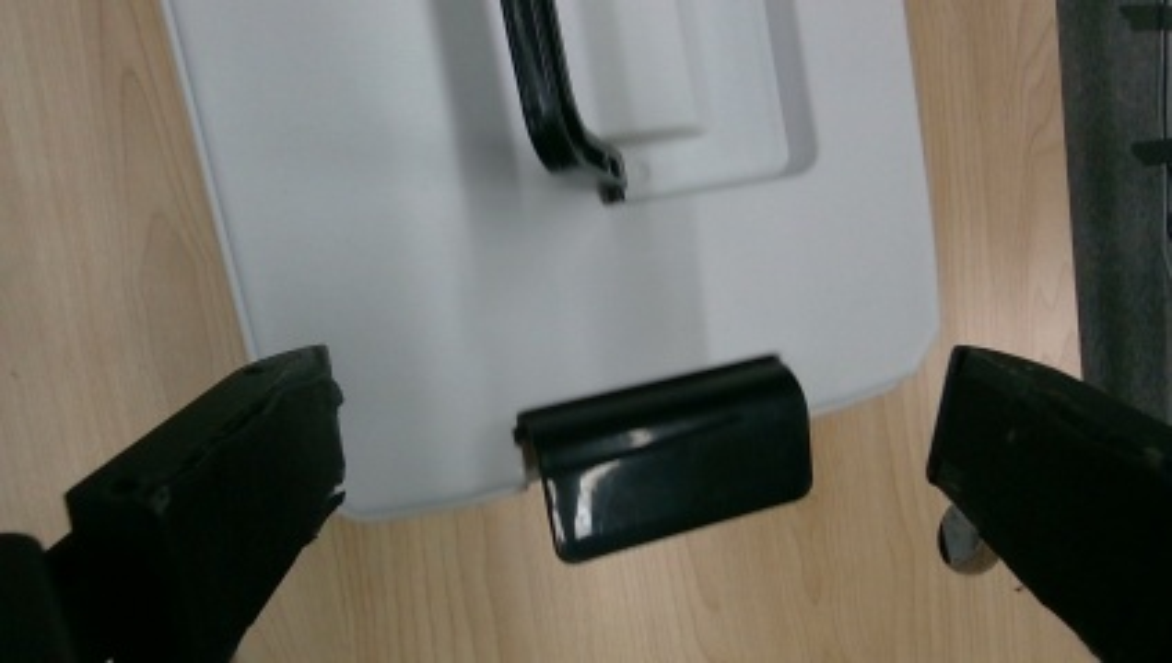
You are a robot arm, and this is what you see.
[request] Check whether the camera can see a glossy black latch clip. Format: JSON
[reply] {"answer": true}
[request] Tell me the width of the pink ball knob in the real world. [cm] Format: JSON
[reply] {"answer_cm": null}
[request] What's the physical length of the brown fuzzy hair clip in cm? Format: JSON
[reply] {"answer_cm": null}
